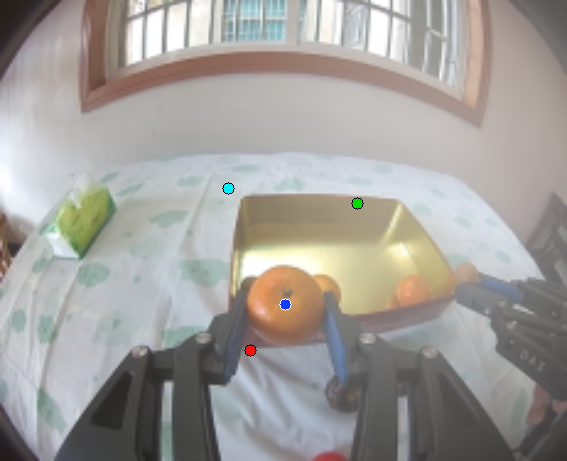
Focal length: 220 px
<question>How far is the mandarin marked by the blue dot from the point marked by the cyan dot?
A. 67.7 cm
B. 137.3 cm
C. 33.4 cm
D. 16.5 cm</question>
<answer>C.</answer>
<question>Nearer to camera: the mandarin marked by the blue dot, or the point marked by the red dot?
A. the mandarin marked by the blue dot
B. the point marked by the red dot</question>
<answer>A.</answer>
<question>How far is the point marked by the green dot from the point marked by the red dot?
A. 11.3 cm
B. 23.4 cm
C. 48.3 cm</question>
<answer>B.</answer>
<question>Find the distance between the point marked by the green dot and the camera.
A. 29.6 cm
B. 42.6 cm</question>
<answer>A.</answer>
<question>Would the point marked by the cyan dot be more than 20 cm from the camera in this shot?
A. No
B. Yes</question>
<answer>B.</answer>
